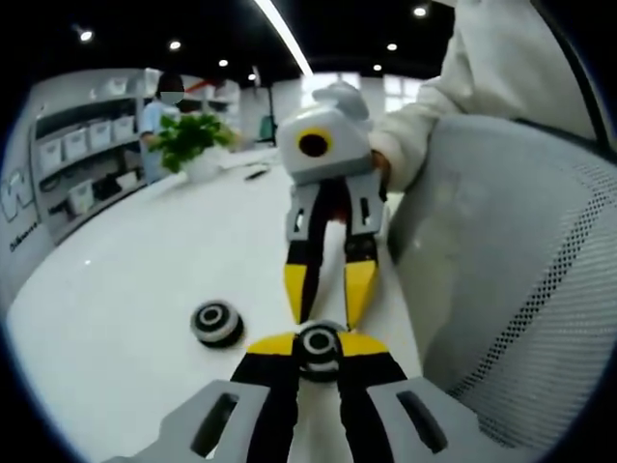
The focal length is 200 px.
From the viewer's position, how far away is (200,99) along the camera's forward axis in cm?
257.6

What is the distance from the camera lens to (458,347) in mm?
107

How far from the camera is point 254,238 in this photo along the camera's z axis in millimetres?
284

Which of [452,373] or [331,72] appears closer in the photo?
[452,373]

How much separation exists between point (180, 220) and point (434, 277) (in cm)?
44.6

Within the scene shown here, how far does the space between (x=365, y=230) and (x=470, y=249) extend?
0.314ft

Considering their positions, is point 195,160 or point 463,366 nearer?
point 463,366

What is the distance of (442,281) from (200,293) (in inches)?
9.46

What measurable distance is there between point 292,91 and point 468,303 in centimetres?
515.5

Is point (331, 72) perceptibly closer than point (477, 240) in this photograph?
No

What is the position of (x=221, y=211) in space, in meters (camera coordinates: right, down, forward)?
(-0.179, -0.042, 0.396)

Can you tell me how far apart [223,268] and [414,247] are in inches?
8.88

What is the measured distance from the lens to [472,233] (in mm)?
134

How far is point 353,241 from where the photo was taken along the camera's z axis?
0.15 m

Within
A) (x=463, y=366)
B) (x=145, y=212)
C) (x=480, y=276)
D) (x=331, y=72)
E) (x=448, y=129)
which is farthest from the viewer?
(x=331, y=72)

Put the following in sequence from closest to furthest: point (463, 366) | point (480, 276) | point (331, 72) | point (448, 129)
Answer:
point (463, 366)
point (480, 276)
point (448, 129)
point (331, 72)

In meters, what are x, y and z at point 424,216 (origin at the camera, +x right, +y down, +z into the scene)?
(0.136, -0.019, 0.215)

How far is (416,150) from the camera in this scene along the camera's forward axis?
22.5 cm

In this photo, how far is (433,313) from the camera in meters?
0.15

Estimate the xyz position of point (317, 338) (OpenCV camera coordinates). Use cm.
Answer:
(0.6, 7.1, 12.3)

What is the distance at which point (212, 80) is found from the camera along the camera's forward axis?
9.532 ft

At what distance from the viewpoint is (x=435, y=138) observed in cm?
21.7

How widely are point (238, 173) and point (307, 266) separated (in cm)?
69.9
